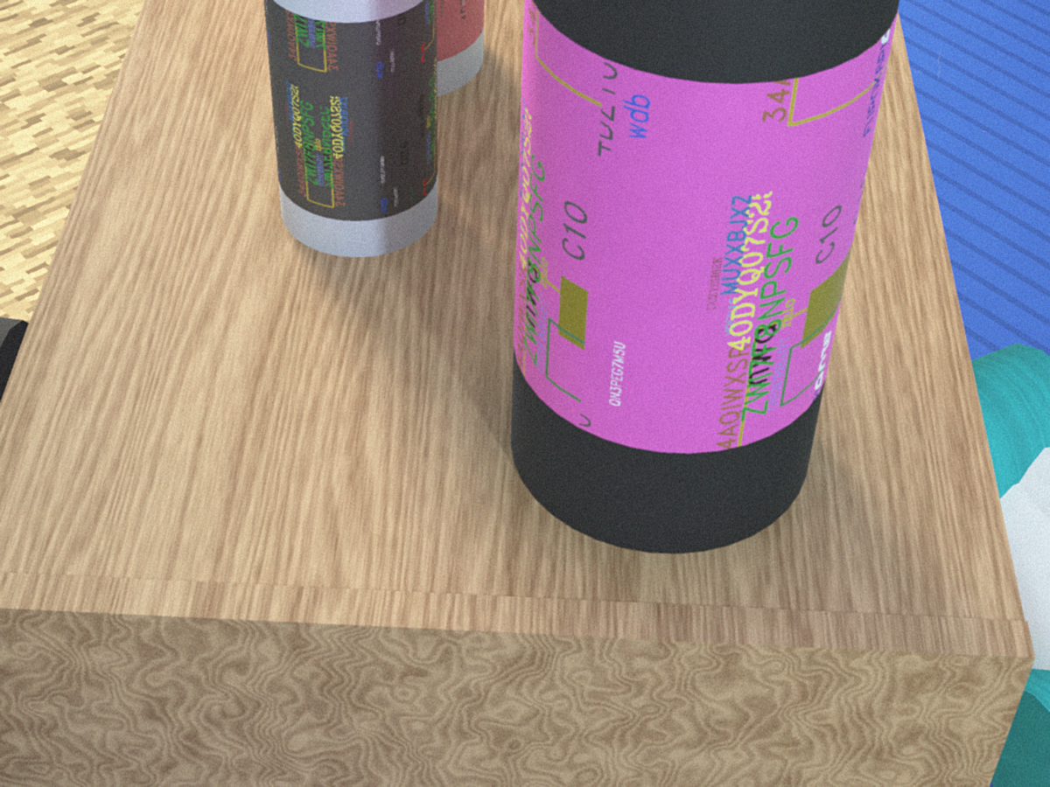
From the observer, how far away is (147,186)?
2.020 feet

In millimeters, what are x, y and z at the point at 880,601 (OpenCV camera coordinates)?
(97, 56, 492)

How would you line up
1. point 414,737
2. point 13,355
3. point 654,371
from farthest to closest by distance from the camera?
point 13,355, point 414,737, point 654,371

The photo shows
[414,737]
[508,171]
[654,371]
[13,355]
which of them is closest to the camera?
[654,371]

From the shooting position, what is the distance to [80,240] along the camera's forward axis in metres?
0.59

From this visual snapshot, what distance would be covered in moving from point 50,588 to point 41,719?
1.98 inches

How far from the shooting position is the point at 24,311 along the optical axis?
2364mm

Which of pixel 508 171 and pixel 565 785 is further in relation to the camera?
pixel 508 171

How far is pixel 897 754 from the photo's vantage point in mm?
511

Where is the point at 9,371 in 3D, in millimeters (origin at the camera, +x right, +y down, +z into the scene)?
(-271, -12, 949)

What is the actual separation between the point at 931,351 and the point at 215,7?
31.1 centimetres

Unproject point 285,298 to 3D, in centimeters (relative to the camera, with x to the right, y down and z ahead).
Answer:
(-7.6, -3.0, 57.6)

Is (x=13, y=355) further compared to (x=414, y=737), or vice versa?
(x=13, y=355)

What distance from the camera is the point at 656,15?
38.7 centimetres

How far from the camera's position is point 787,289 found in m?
0.44

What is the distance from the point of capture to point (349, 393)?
0.55 m

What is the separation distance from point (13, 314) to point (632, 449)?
6.597ft

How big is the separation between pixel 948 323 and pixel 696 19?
22.3 cm

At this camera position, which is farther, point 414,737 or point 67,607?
point 414,737

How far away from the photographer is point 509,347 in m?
0.56

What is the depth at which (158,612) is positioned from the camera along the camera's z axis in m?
0.48

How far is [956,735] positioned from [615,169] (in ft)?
0.65

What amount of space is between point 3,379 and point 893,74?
501mm
